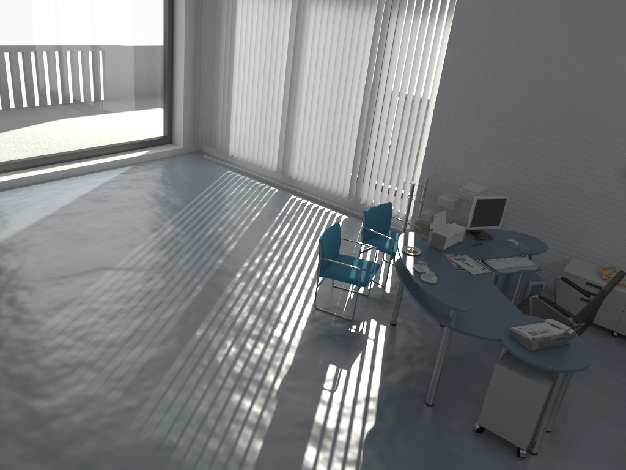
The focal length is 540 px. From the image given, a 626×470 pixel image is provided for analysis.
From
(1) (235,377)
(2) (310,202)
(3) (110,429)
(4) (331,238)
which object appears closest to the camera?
(3) (110,429)

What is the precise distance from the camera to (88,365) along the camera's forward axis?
4.06 m

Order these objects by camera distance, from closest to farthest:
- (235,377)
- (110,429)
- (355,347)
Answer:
1. (110,429)
2. (235,377)
3. (355,347)

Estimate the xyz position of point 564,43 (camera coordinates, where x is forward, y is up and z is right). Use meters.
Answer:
(5.29, 1.86, 2.45)

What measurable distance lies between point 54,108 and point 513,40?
5839 mm

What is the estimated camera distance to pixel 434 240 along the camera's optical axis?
4818 mm

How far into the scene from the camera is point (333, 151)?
7.46 meters

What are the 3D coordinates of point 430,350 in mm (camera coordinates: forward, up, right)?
(4721, -1009, 1019)

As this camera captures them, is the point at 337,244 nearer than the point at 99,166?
Yes

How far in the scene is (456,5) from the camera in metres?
5.81

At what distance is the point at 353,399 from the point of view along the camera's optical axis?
4050 millimetres

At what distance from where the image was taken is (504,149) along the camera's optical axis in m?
5.92

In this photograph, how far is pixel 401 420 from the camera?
154 inches

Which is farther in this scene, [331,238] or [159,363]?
[331,238]

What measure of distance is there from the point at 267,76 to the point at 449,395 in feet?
17.4

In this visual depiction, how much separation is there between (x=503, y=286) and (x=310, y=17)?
13.7 ft

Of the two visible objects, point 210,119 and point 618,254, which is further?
point 210,119

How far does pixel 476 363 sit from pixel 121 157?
5963 millimetres

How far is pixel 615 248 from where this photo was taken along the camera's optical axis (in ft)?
18.0

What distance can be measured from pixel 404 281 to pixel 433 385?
80 cm

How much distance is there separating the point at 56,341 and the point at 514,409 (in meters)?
3.44

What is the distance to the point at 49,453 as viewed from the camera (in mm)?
3300

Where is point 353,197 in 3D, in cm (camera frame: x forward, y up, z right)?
(751, 52, 55)
